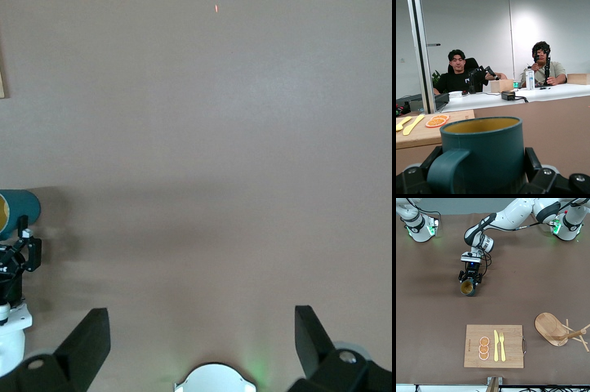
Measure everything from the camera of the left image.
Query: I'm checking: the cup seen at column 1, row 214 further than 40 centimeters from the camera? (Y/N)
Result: Y
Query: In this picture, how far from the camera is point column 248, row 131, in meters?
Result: 0.602 meters
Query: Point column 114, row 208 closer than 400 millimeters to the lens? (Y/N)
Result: N
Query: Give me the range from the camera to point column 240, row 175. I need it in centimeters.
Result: 62.1 centimeters
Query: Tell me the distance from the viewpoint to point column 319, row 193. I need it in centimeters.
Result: 61.3 centimeters
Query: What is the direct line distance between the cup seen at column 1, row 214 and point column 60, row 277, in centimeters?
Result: 18.1 centimeters
